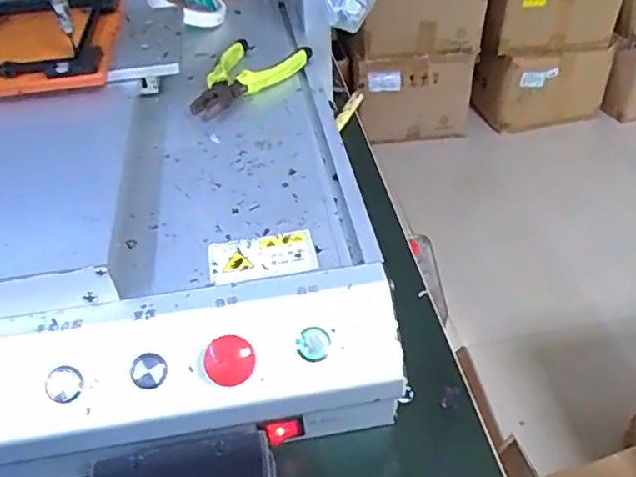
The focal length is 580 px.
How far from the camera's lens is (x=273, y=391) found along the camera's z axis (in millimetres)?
355

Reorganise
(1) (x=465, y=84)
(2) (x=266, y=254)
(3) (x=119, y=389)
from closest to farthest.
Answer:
(3) (x=119, y=389)
(2) (x=266, y=254)
(1) (x=465, y=84)

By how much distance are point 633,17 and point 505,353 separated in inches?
47.68

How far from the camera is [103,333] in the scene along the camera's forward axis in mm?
355

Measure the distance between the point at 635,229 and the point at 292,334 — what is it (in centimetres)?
169.7

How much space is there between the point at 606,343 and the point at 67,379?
1.353m

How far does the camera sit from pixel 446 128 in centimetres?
206.7

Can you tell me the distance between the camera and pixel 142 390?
350mm

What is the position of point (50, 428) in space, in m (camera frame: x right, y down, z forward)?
(-0.157, 0.112, 0.344)

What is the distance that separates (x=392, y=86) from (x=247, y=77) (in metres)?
1.447

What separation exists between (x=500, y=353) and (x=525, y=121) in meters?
0.970

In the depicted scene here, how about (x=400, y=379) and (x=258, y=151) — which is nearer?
(x=400, y=379)

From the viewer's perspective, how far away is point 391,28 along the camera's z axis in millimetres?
1744

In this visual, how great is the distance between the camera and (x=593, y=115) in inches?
79.88

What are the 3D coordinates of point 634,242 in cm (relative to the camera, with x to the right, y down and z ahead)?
(95.2, 1.1, 174.0)

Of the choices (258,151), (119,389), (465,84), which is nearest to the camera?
(119,389)

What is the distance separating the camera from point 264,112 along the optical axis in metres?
0.538

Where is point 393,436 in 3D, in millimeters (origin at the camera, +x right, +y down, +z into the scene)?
(54, 142, 417)

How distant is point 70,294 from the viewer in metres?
0.361

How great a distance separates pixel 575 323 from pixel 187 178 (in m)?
1.245

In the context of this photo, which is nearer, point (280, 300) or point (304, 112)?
point (280, 300)

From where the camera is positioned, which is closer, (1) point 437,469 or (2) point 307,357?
(2) point 307,357

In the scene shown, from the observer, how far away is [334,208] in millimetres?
430
